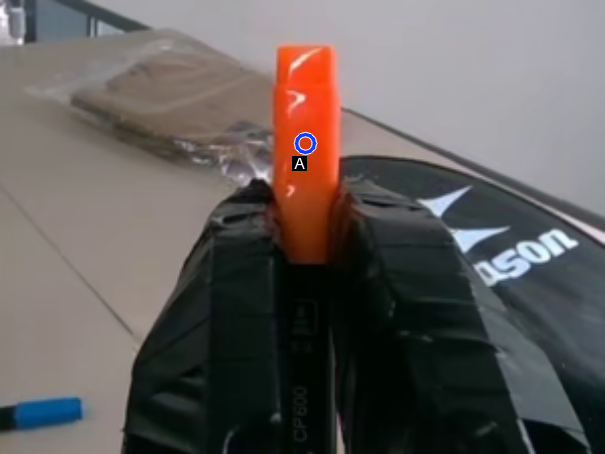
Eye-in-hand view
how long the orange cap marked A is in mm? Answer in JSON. {"result_mm": 32}
